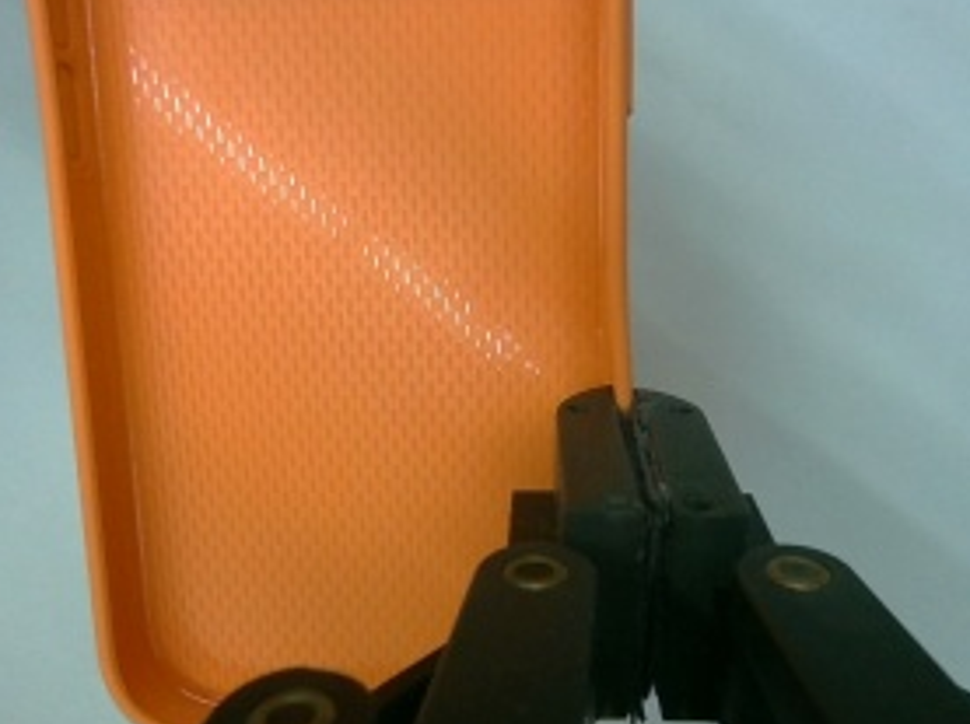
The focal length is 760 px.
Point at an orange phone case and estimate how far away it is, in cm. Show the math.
Position in the image: (334, 152)
Endpoints: (71, 363), (628, 363)
Size in the image = 628 - 71 = 557 px
Physical size ≈ 6.4 cm
Distance from the camera = focal length * physical size / size in the image = 760 * 6.4 / 557 = 8.7 cm
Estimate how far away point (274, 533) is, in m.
0.096
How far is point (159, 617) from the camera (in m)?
0.098
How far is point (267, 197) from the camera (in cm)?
8.9
